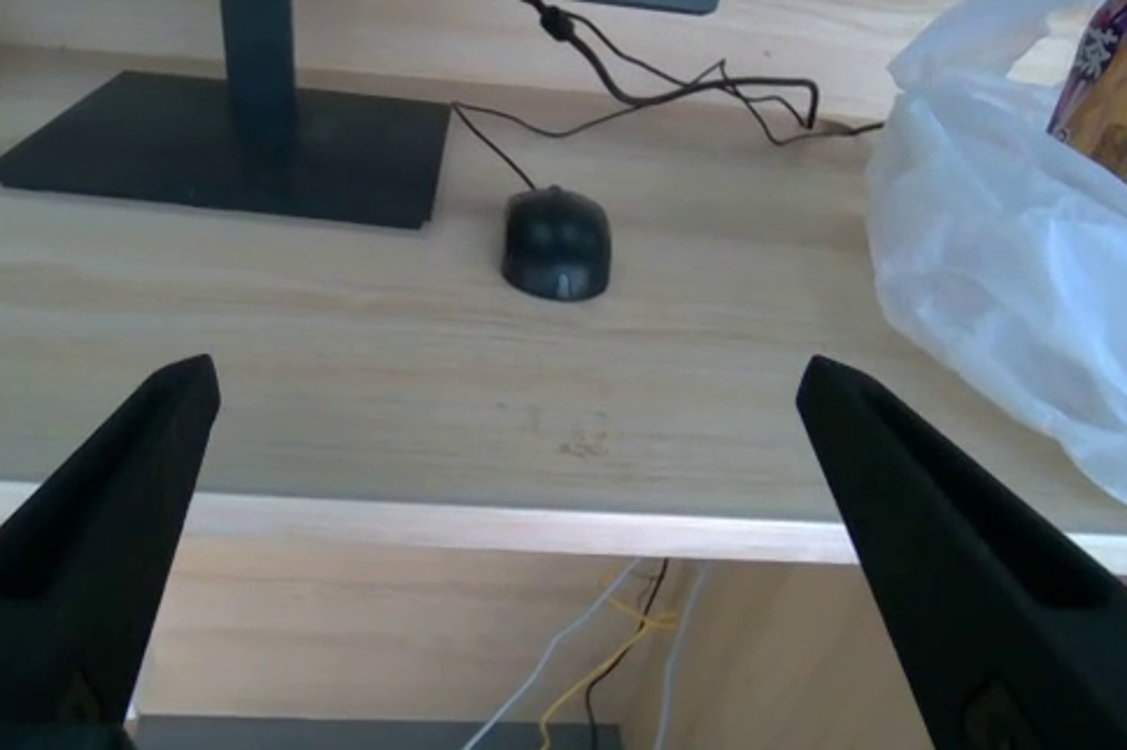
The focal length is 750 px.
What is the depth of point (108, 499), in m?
0.09
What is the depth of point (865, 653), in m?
0.59
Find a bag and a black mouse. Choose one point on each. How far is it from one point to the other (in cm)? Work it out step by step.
Bag: at (1042, 271), depth ≈ 25.5 cm
Black mouse: at (555, 266), depth ≈ 32.5 cm
Offset across the image ≈ 15.8 cm
Depth offset = 32.5 − 25.5 = 7.0 cm
Distance = √(offset across the image² + depth offset²) = √(15.8² + 7.0²) = 17.3 cm
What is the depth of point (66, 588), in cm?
8.0
